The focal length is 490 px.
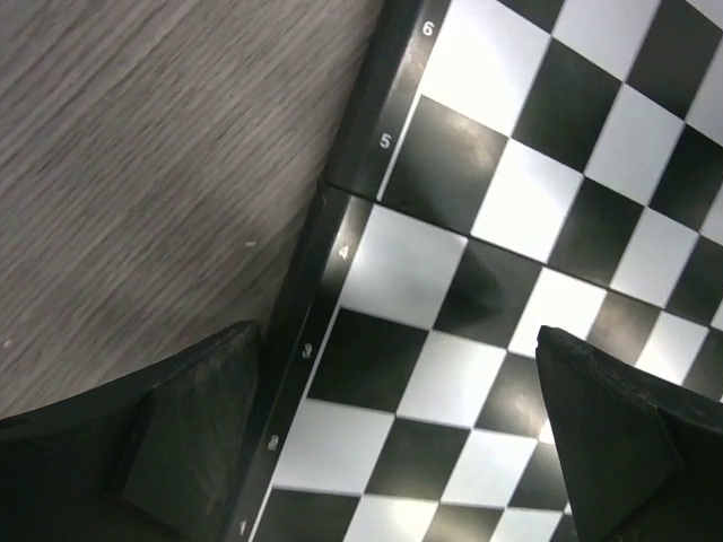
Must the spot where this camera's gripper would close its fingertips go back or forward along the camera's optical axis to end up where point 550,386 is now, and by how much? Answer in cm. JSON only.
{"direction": "back", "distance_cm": 1.9}

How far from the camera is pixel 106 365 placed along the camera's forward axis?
14.8 centimetres

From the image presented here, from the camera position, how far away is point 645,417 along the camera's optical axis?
78 mm

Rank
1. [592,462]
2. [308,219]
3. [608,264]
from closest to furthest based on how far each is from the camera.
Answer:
[592,462]
[308,219]
[608,264]

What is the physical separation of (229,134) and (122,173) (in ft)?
0.096

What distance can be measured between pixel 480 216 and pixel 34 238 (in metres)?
0.124

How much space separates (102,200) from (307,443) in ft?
0.303

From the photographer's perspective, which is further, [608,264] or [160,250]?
[608,264]

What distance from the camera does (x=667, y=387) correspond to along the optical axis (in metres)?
0.088

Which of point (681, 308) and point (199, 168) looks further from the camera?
point (681, 308)

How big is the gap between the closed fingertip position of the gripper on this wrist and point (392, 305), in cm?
0.9

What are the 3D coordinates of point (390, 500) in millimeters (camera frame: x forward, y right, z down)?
(172, 10, 82)

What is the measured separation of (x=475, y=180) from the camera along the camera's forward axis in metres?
0.148

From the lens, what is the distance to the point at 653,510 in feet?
0.247

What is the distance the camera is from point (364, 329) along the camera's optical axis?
152 mm

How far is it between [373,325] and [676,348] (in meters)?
0.132

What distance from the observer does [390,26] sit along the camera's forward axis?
0.135 m

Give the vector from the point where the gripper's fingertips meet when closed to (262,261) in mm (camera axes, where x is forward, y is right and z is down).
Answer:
(2, -40, -22)

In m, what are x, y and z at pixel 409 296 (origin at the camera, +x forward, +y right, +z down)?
(0.153, 0.015, 0.008)

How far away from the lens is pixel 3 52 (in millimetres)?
120

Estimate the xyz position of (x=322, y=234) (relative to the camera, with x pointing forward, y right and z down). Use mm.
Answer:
(144, -11, -11)

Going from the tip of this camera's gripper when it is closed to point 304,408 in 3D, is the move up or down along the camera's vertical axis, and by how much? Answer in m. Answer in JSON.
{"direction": "down", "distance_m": 0.024}

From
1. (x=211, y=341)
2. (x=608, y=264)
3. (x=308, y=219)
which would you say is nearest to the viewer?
(x=211, y=341)

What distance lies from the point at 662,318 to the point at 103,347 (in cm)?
19.6

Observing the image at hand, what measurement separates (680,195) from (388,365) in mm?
124

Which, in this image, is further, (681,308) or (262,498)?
(681,308)

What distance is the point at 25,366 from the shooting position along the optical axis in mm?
142
